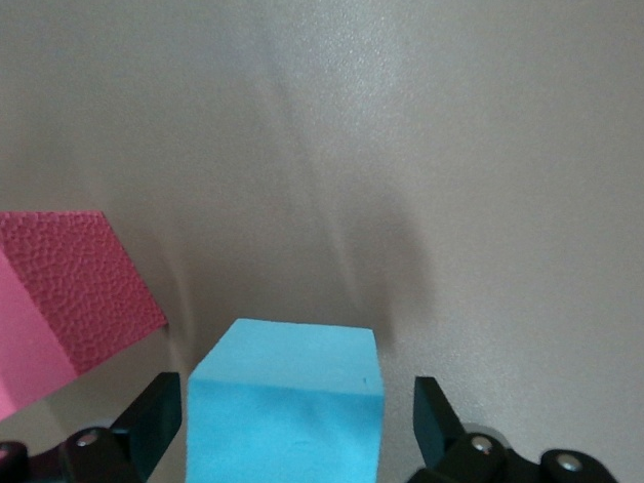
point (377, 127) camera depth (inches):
6.6
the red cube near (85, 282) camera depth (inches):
5.7
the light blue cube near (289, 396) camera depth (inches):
4.7
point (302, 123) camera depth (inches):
6.7
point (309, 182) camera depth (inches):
6.8
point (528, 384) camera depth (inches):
6.9
